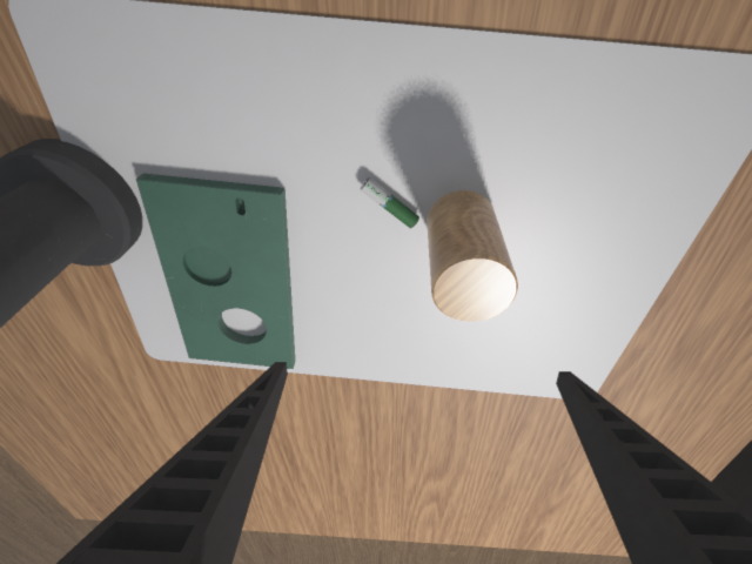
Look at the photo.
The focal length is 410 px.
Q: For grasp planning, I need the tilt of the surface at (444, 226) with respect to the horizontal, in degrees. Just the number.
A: 90
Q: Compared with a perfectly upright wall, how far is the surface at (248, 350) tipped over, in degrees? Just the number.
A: 90
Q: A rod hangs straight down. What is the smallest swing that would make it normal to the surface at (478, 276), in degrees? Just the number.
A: 0
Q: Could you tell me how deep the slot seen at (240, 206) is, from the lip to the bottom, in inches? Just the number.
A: 0.3
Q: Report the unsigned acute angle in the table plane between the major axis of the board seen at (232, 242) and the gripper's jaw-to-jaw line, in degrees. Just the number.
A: 86
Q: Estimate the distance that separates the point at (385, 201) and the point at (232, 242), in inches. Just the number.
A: 4.6
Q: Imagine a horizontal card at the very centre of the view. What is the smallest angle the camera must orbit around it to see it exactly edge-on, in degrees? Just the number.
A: 52
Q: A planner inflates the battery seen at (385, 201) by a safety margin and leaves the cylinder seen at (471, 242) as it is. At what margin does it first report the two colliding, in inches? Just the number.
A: 0.2
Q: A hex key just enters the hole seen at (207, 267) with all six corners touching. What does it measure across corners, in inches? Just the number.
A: 1.5
